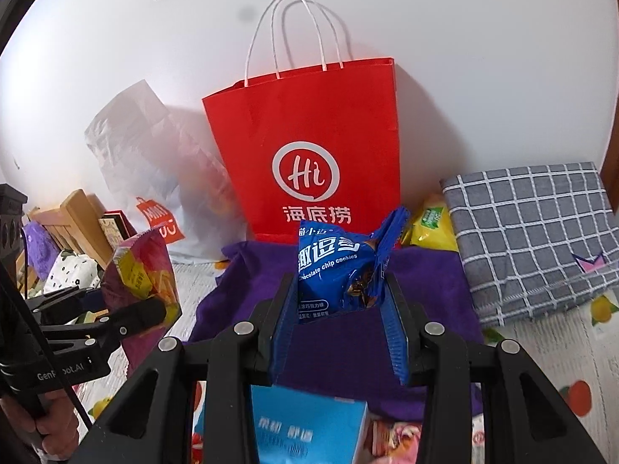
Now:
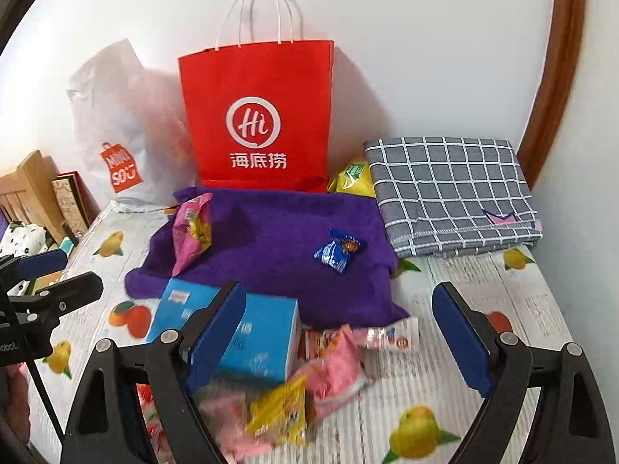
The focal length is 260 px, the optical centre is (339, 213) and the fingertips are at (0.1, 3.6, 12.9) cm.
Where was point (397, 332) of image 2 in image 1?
[475, 428]
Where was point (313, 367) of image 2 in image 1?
out of view
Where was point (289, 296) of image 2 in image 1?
[358, 397]
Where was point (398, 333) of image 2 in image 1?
[476, 429]
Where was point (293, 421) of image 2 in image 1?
out of view
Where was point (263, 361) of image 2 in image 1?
out of view
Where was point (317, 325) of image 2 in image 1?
[387, 418]
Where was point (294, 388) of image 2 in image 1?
out of view
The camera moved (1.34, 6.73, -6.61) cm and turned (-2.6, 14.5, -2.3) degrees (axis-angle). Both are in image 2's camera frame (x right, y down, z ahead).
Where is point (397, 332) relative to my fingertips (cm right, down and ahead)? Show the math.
Same point in image 1: (475, 428)
Lens distortion: too large to triangulate
Estimated depth ≈ 25.2 cm
Right of the camera ≈ 6.2 cm
Down from the camera ≈ 12.7 cm
From the fingertips = (right, down, depth) − fingertips = (6.2, 12.7, 25.2) − (0.1, 3.6, 12.9) = (6.1, 9.1, 12.3) cm
Between the fingers? no
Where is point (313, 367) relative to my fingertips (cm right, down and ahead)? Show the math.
Same point in image 1: out of view, so can't triangulate
Estimated depth ≈ 21.6 cm
Right of the camera ≈ -2.4 cm
Down from the camera ≈ 14.6 cm
From the fingertips = (right, down, depth) − fingertips = (-2.4, 14.6, 21.6) − (0.1, 3.6, 12.9) = (-2.5, 11.0, 8.7) cm
Between the fingers? no
